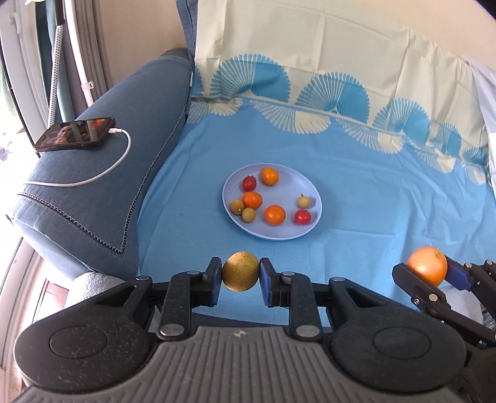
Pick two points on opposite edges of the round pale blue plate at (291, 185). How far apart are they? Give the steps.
True size: about 19.8 cm
Edges: (223, 201), (321, 201)
Size in the image = 321 - 223 = 98 px
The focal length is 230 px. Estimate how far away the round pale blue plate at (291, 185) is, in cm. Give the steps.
Distance from the camera = focal length * true size / size in the image = 230 * 19.8 / 98 = 46.5 cm
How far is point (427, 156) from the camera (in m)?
0.64
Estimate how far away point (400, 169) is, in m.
0.58
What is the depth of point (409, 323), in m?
0.05
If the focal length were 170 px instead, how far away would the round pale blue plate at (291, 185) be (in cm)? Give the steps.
Distance from the camera = focal length * true size / size in the image = 170 * 19.8 / 98 = 34.3 cm
